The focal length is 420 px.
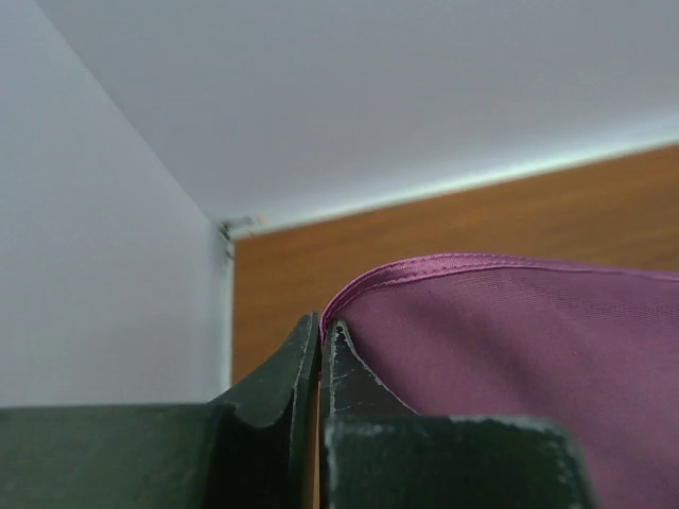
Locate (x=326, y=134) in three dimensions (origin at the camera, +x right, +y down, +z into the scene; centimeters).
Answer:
(-2.7, -16.3, 54.4)

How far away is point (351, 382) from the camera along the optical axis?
0.087m

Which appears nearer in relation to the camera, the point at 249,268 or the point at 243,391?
the point at 243,391

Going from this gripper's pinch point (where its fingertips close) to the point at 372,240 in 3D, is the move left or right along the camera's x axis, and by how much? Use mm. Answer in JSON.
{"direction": "right", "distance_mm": 47}

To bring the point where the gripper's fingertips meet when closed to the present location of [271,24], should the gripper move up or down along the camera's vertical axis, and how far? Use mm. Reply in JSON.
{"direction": "up", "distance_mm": 260}

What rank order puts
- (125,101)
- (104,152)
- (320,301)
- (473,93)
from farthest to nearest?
(320,301)
(473,93)
(125,101)
(104,152)

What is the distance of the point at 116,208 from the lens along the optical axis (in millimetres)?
439

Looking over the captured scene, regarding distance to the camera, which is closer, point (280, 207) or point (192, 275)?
point (192, 275)

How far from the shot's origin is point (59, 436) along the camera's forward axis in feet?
0.104

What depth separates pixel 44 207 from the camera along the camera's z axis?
343 millimetres

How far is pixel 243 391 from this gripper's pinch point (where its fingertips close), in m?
0.068

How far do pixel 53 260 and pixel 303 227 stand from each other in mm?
362

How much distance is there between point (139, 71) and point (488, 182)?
48.4cm

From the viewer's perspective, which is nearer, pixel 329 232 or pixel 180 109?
pixel 180 109

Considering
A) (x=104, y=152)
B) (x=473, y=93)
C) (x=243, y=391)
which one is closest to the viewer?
(x=243, y=391)

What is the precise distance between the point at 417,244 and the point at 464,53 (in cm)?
25.0

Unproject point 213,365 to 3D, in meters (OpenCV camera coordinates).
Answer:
(-0.179, 0.145, 0.558)

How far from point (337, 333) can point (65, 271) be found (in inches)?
13.08

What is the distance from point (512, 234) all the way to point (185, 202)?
46.8 centimetres

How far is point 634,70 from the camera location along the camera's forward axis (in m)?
0.508

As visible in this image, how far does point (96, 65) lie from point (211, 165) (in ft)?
0.586

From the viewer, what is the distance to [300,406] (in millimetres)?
76

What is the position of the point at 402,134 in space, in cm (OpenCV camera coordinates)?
(7.6, -16.7, 55.7)

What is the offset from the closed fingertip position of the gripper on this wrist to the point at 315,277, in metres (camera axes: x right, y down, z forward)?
(-0.036, 0.004, 0.451)

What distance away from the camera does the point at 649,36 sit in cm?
47.1

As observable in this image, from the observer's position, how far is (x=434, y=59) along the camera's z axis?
468 millimetres

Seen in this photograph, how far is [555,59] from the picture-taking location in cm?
48.2
